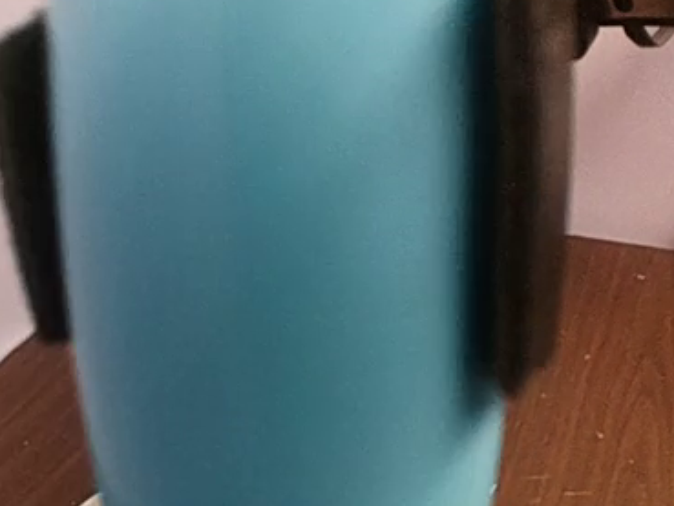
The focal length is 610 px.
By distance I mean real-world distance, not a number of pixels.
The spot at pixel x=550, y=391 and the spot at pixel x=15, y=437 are 45.7 cm apart.
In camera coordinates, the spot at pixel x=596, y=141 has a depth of 64.5 cm.
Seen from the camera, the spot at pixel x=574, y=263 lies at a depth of 60.5 cm.
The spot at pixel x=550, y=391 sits 45.0 cm from the camera.
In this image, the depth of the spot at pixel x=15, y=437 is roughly 47.6 cm.
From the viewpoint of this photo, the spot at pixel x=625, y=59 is 59.2 cm away.
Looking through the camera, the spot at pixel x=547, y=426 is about 41.7 cm away.
